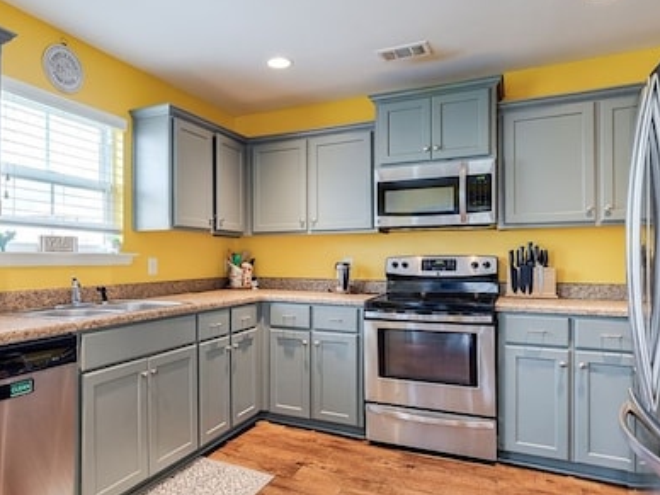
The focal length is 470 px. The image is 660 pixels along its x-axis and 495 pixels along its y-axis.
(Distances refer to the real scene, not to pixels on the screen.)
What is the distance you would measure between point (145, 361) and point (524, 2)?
2.69m

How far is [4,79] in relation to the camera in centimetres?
226

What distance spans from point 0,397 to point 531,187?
3.13m

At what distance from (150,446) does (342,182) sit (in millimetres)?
2289

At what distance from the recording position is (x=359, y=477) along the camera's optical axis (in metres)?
2.66

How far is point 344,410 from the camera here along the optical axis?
3.26m

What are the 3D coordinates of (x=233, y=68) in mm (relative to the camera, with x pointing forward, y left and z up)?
(3261, 680, 1233)

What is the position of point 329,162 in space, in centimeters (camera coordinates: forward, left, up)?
(375, 3, 66)

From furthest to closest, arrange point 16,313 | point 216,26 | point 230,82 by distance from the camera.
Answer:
point 230,82, point 216,26, point 16,313

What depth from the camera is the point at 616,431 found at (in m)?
2.72

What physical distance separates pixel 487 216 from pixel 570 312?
77 centimetres

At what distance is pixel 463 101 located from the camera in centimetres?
328

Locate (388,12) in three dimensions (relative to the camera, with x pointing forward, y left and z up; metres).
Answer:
(2.63, -0.30, 1.26)

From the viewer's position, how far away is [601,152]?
3.10m

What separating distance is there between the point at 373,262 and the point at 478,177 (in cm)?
105

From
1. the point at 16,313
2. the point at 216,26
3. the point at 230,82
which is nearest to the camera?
the point at 16,313

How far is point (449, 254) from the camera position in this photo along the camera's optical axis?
3.62m

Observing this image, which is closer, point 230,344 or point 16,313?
point 16,313

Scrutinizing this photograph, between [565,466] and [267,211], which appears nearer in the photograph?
[565,466]

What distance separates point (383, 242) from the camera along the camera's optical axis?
383 cm

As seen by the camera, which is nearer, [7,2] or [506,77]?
[7,2]

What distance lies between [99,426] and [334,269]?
231 cm

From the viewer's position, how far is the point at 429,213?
11.1 ft
